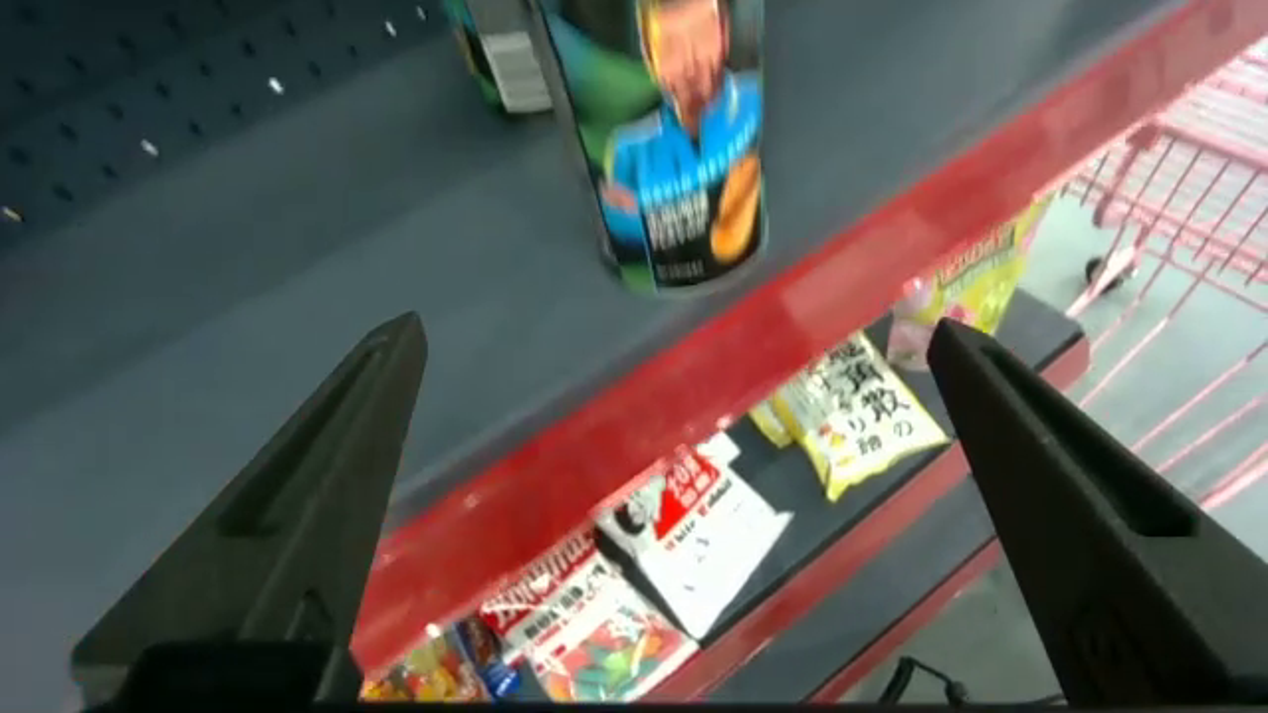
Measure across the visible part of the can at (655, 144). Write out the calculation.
Actual size ≈ 5.6 cm
Edge pixels: (576, 146), (760, 142)
Size in the image = √((760 - 576)² + (146 - 142)²) = 184 px
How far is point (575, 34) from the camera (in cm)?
16.6
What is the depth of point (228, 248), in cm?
31.0
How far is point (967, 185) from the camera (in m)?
0.259
